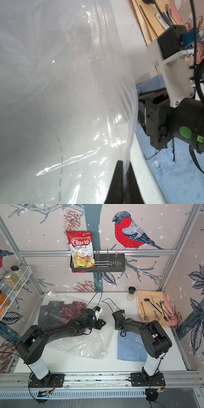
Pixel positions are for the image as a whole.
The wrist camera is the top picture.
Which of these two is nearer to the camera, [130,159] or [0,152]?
[0,152]

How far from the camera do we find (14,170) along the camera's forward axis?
153 mm

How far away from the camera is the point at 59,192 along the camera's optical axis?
0.531 ft

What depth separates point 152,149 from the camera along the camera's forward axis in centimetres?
23.1

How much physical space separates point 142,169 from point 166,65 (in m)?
0.18

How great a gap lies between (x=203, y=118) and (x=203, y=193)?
0.889 feet

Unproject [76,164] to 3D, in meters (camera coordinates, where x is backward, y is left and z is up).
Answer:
(-0.177, 0.035, -0.085)

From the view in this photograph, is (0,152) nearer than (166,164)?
Yes

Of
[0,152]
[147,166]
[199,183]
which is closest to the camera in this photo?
[0,152]

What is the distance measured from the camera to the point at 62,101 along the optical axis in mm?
192

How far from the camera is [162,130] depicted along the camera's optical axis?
15.3 cm

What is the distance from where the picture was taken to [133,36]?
1.006ft

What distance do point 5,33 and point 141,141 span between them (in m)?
0.28

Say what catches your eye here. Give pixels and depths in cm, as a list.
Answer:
- blue shirt [172, 177]: 23.0 cm
- vacuum bag [39, 88]: 18.5 cm

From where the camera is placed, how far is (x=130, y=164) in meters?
0.09

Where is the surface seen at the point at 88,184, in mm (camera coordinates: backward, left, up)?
(-177, 18, -114)

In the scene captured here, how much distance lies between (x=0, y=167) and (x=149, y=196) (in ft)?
0.74

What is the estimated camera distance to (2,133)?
0.16m
